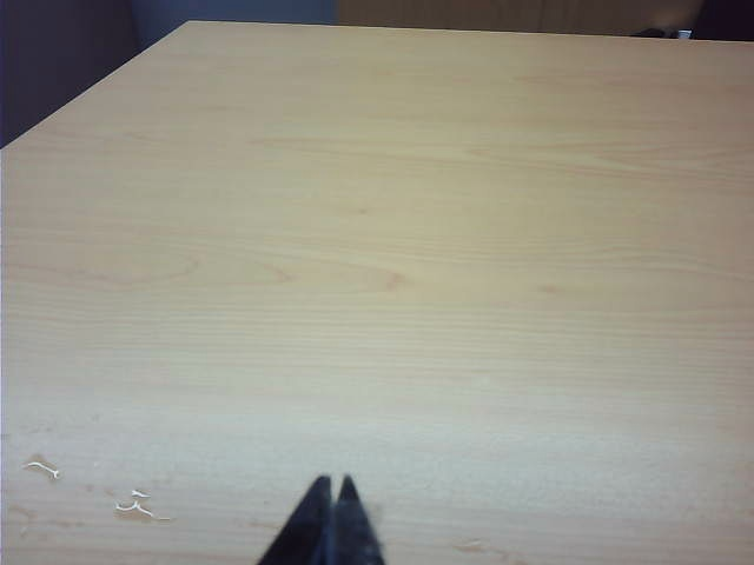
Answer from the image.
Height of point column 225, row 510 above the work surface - 0 mm
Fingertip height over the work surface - 117 mm
